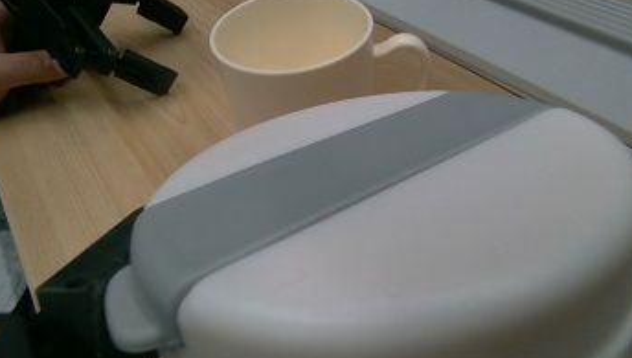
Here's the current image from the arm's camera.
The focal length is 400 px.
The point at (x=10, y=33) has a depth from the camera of 30.4 cm.
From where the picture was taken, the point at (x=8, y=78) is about 29.0 cm away.
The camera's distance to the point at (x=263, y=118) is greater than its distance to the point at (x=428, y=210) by 13.3 cm.
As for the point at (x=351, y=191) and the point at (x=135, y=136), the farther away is the point at (x=135, y=136).
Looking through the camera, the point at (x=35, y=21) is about 27.3 cm away.
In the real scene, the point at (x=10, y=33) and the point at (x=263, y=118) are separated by 24.0 cm, point to point.
